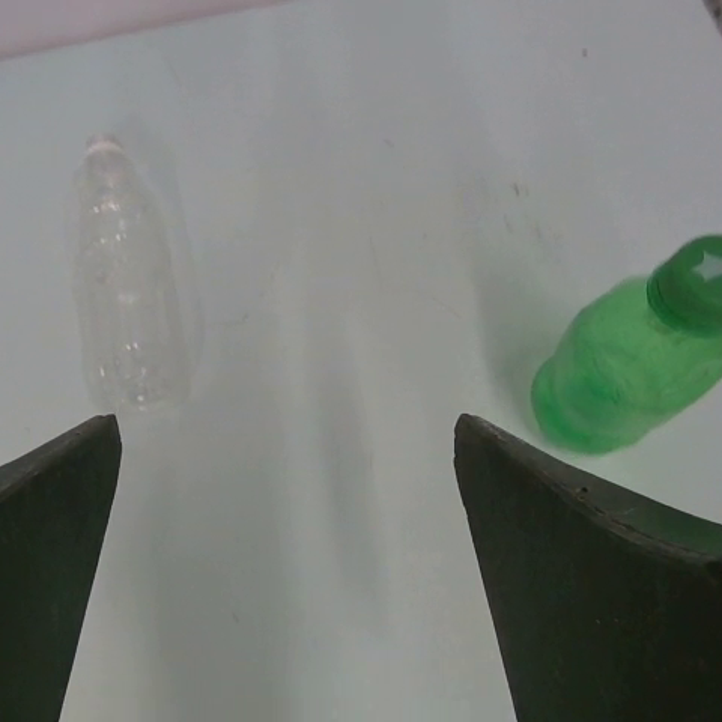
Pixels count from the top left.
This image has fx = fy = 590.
> Do you disagree or agree: the gripper isn't to the right of the green cap near [709, 285] in the wrist camera image.
agree
> If the camera were level and pointing due north, would the green cap near [709, 285] be toward the west or east?
east
> If an object at the centre and the green bottle near [646, 349] were listed from left to right, would the green bottle near [646, 349] be listed after or before the centre object?
after
